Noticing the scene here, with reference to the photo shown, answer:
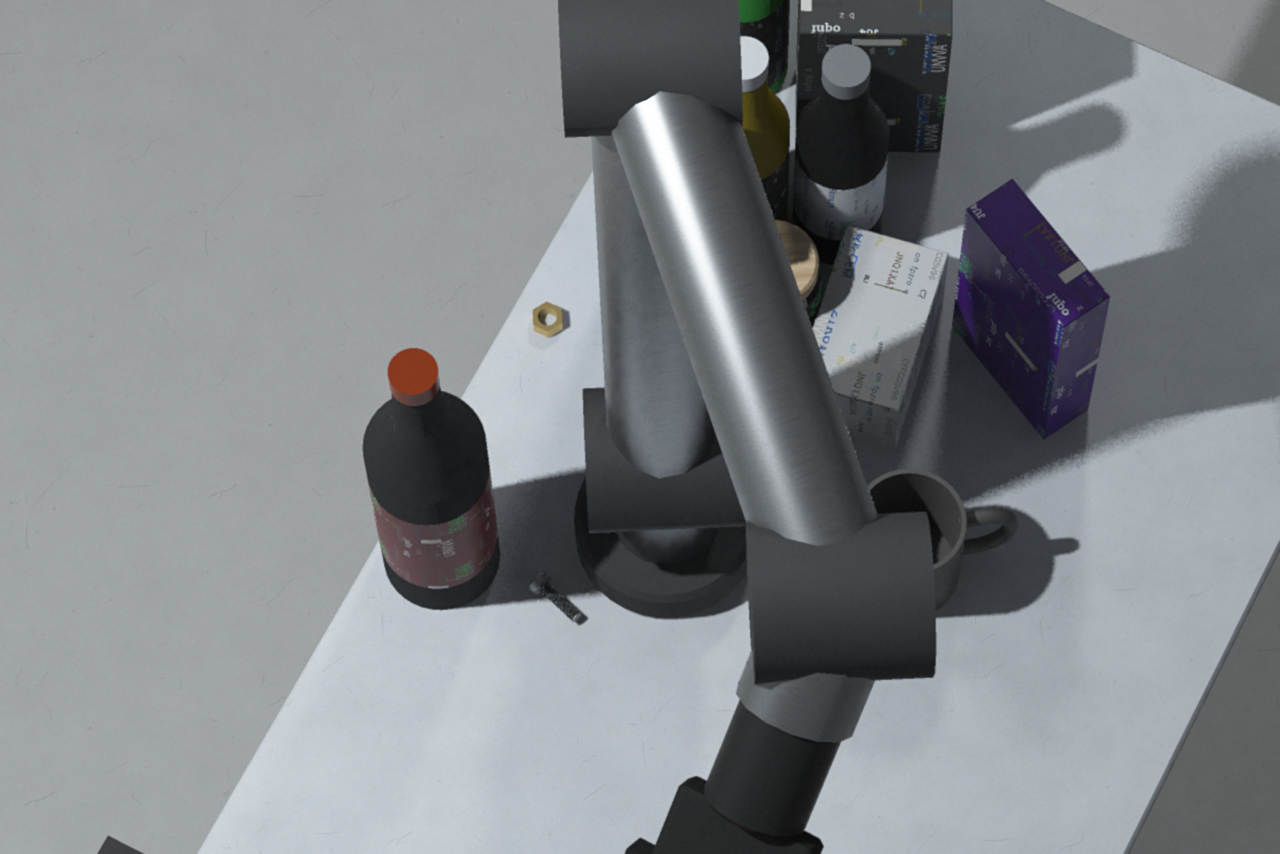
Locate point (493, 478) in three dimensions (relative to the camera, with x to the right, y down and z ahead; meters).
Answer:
(-0.096, 0.034, 2.925)

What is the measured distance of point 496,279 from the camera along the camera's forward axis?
389.3 centimetres

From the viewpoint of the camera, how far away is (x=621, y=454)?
2741mm

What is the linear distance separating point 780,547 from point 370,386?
4.909 ft

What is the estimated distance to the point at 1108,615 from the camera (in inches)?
113.44

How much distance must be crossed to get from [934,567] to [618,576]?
0.205 m

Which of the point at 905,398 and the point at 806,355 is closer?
the point at 806,355

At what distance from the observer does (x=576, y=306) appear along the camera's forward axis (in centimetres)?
297.1

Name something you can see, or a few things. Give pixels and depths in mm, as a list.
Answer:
- bottle (840,155): 2840 mm

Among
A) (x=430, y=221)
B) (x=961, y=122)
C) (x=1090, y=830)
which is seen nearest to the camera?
(x=1090, y=830)

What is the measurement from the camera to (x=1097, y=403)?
2938mm

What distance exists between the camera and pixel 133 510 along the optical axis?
3815 millimetres

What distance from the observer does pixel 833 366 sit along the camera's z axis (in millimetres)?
2879

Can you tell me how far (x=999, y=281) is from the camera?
9.246 feet

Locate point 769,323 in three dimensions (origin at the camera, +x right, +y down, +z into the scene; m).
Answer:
(0.070, -0.056, 2.406)

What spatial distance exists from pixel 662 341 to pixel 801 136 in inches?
11.18

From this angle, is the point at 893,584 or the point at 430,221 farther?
the point at 430,221

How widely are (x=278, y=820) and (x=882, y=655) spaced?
0.585m
